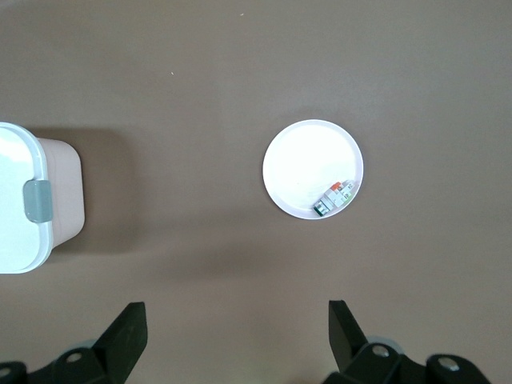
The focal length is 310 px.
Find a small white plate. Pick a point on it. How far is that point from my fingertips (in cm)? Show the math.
Where the fingertips would meet: pixel (237, 306), depth ~ 16.4 cm
Small white plate: pixel (314, 155), depth ~ 58.0 cm
Ahead = object depth - fingertip depth = 58.0 - 16.4 = 41.6 cm
Right of the fingertips ~ 11.6 cm
Down from the fingertips ~ -13.0 cm
Distance = sqrt(ahead**2 + right**2 + down**2) = sqrt(41.6**2 + 11.6**2 + (-13.0)**2) = 45.1 cm
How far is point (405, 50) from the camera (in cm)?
55.0
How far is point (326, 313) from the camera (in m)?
0.625
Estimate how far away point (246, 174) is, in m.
0.598
